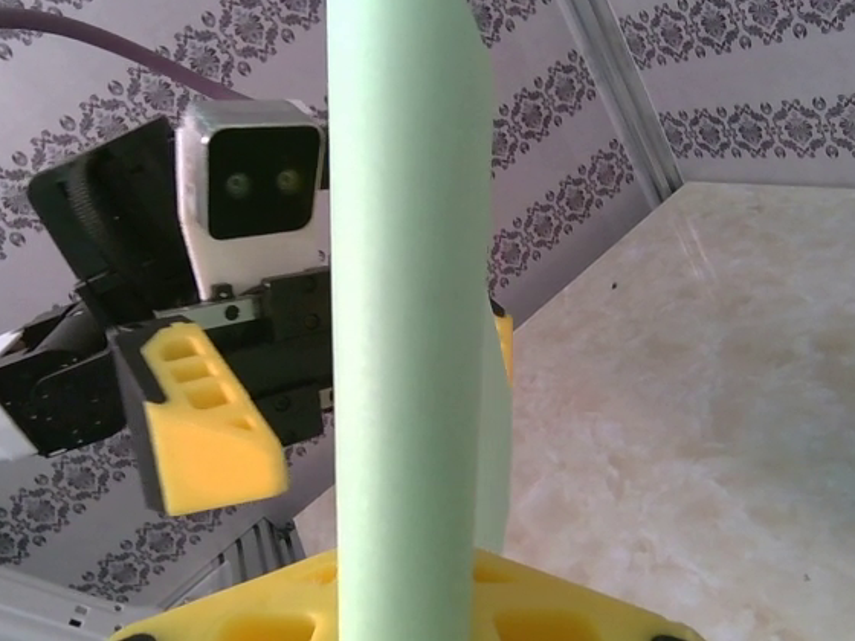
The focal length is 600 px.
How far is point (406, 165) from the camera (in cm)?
4.9
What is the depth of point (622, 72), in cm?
75.3
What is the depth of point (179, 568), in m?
0.764
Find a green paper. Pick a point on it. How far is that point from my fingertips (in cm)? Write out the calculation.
Where the fingertips would meet: pixel (407, 572), depth ≈ 9.3 cm
Green paper: pixel (408, 55), depth ≈ 4.8 cm
Ahead = object depth - fingertip depth = 4.8 - 9.3 = -4.5 cm
Right of the fingertips ≈ 0.0 cm
Down from the fingertips ≈ -5.8 cm
Total distance = √(ahead² + right² + down²) = √((-4.5)² + 0.0² + (-5.8)²) = 7.3 cm
